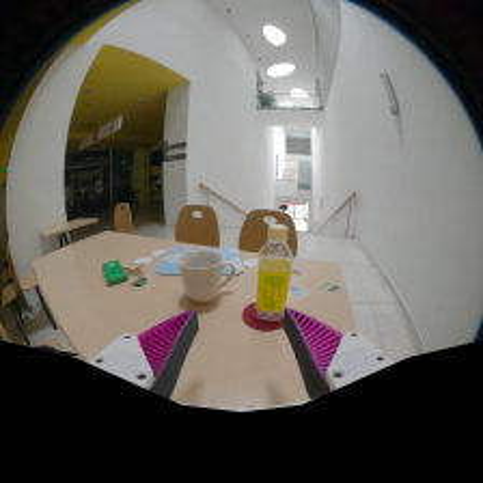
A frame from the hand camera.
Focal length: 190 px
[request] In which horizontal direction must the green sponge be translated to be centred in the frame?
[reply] Right
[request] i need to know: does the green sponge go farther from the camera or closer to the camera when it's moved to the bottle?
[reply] Closer
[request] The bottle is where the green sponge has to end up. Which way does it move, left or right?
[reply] Right
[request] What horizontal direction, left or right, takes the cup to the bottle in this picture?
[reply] Right
